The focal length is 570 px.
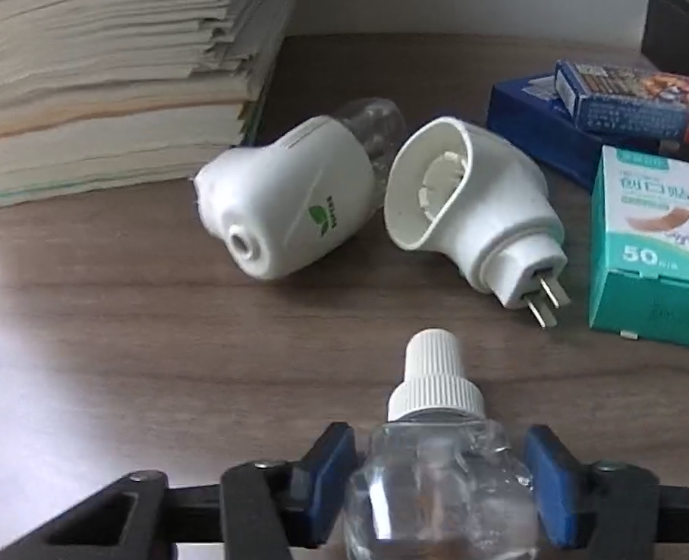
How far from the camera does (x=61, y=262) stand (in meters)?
0.257

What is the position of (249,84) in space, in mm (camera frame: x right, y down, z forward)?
(-51, -99, 276)

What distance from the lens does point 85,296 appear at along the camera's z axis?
234 millimetres

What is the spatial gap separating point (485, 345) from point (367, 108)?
0.379ft

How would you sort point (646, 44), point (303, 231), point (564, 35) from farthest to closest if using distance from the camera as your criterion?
point (564, 35) → point (646, 44) → point (303, 231)

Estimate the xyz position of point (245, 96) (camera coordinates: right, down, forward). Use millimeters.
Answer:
(-53, -94, 280)

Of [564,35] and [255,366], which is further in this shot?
[564,35]

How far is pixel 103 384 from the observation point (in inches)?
7.64

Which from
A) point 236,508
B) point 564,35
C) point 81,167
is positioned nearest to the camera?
point 236,508

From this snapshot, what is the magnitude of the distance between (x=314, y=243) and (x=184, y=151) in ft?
0.424

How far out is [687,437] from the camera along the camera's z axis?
0.153 metres

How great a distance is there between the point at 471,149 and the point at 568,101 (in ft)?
0.362

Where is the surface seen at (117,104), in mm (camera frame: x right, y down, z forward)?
(-122, -92, 274)

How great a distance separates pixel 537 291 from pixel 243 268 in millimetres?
110

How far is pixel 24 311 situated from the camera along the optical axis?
230 mm

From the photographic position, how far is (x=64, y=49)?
246mm

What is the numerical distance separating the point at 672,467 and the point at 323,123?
176 mm

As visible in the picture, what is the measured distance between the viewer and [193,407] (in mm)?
183

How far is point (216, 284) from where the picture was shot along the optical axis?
232 millimetres

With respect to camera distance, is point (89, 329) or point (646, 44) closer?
point (89, 329)

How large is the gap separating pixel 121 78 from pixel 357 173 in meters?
0.137

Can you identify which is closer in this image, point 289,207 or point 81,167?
point 289,207

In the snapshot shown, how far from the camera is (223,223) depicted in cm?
20.8
